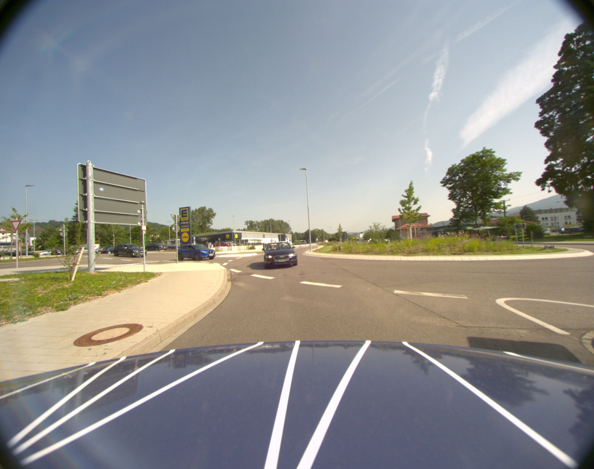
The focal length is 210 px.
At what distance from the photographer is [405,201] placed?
19.7m

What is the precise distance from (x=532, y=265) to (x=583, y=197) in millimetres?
31951

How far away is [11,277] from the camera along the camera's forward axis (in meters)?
9.80

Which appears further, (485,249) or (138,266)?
(138,266)

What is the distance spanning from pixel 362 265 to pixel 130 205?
13728 millimetres

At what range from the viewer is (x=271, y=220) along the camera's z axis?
57.5 metres

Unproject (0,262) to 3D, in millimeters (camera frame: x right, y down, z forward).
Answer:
(-7224, 612, 5057)

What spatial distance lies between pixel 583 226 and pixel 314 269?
4220 cm

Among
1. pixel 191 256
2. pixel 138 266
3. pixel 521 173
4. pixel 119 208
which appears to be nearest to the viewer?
pixel 119 208

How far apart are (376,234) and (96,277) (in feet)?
80.5

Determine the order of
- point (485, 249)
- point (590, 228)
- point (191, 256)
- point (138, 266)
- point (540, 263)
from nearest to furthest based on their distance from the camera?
point (540, 263) < point (485, 249) < point (138, 266) < point (191, 256) < point (590, 228)

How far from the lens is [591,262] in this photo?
919cm

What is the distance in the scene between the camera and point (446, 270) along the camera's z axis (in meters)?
8.70

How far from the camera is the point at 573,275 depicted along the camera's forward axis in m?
6.94

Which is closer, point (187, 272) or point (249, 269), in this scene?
point (187, 272)

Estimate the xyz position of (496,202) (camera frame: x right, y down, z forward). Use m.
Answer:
(34.48, -5.97, 36.29)

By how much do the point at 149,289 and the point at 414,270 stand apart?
1012 centimetres

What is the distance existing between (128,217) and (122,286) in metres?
7.02

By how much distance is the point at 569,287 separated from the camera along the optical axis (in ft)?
18.4

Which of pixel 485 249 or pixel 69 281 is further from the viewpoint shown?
pixel 485 249

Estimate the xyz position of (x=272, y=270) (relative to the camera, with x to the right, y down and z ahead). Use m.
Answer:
(-1.39, 1.79, 11.23)

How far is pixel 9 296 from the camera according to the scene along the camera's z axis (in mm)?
5857

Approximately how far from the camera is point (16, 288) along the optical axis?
6941 millimetres
